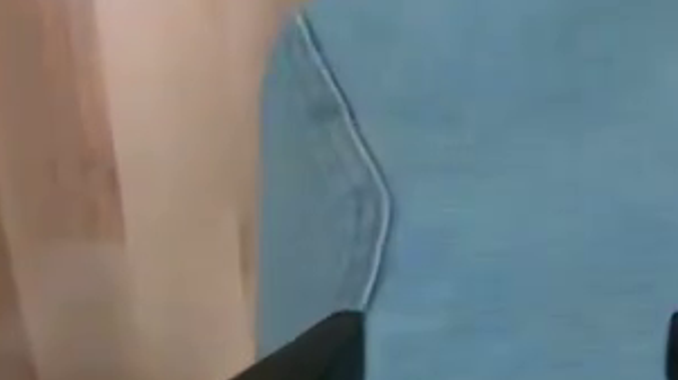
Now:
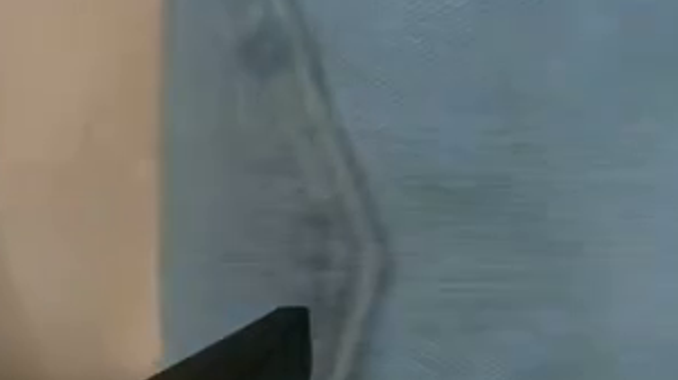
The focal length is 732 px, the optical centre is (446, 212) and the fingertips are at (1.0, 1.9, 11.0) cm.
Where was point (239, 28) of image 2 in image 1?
[308, 98]
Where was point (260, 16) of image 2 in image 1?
[319, 92]
